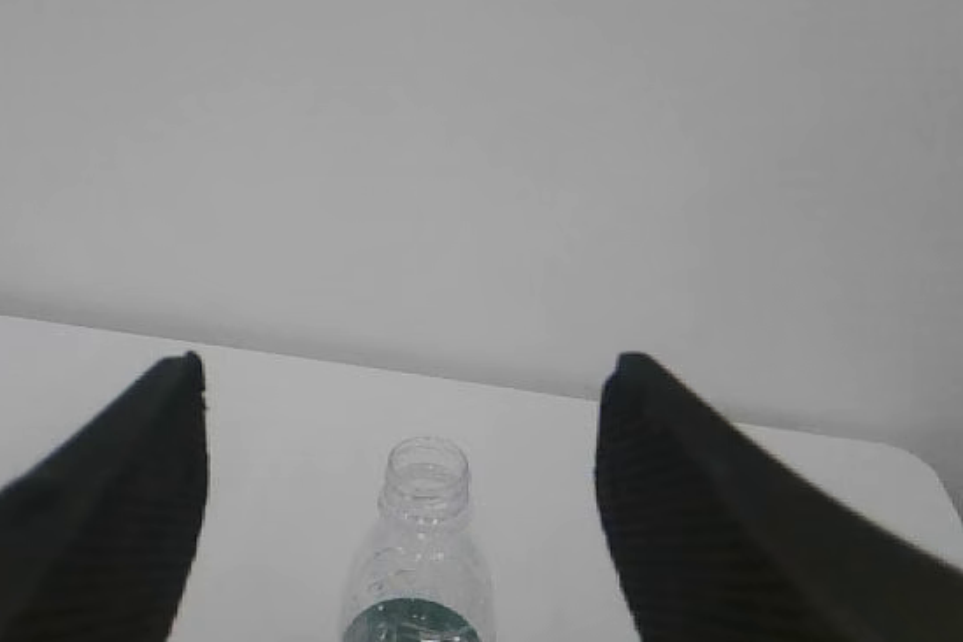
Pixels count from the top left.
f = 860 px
**Would the gripper still be short of the bottle after advancing 20cm in the direction it points?**
no

**Report the horizontal and vertical correction that brings the gripper in line with the bottle. (Unit: centimeters) Reply in plain English.**
I'd say 1.0cm right and 17.2cm down.

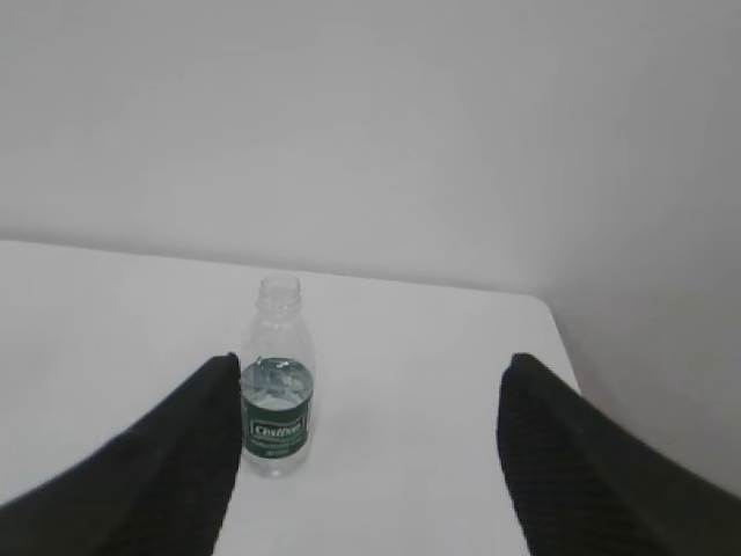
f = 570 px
**Would the gripper still be short of the bottle after advancing 19cm in the direction it points?**
yes

**Report the horizontal and vertical correction that brings the gripper in line with the green label. (Unit: centimeters) Reply in plain English.**
I'd say 6.6cm left and 23.1cm down.

